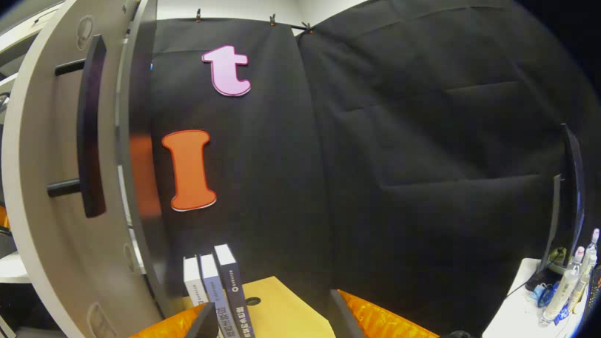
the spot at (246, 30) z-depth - 892 mm
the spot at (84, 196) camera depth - 75 mm
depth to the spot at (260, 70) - 882 mm
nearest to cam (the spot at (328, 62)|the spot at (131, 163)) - The spot at (131, 163)
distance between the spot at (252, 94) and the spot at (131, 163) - 682 mm
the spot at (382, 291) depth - 732 mm
